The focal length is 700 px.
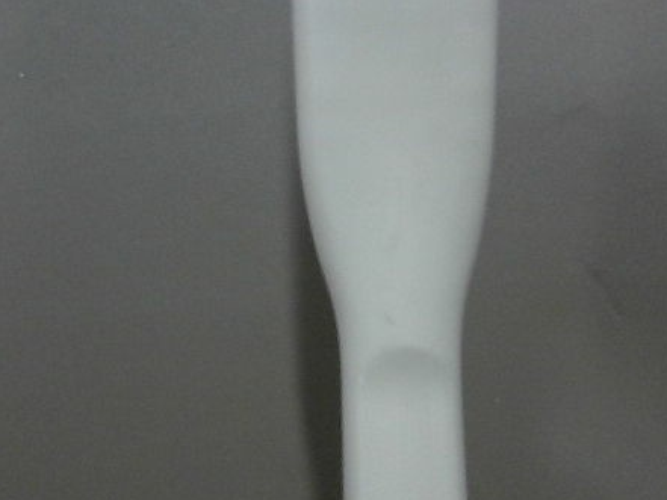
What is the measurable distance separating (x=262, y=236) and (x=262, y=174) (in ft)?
0.074

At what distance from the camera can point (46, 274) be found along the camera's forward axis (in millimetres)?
260

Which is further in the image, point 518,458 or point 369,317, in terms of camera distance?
point 518,458

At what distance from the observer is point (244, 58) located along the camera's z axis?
250mm

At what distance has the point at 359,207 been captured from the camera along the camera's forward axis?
129 mm

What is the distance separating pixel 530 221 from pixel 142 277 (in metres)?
0.141

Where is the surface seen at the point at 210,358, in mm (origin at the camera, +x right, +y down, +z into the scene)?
(-45, 39, 257)

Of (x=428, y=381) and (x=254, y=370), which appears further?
(x=254, y=370)

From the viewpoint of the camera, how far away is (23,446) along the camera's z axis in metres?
0.264

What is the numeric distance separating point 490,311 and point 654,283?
0.188 feet

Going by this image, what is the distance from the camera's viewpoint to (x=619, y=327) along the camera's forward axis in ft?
0.806

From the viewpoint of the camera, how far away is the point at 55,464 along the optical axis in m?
0.263

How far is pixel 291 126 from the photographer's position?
25.0 centimetres

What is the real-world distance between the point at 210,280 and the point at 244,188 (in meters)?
0.036

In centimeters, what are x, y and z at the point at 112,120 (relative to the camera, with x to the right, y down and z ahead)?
(-8.1, -4.8, 25.5)

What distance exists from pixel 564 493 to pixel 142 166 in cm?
19.0

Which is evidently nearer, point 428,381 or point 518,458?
point 428,381

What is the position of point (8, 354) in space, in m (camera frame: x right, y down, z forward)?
(-0.121, 0.039, 0.263)

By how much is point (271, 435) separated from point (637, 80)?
18.1 centimetres

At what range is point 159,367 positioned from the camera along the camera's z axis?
25.9 cm

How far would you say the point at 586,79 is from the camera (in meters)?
0.242
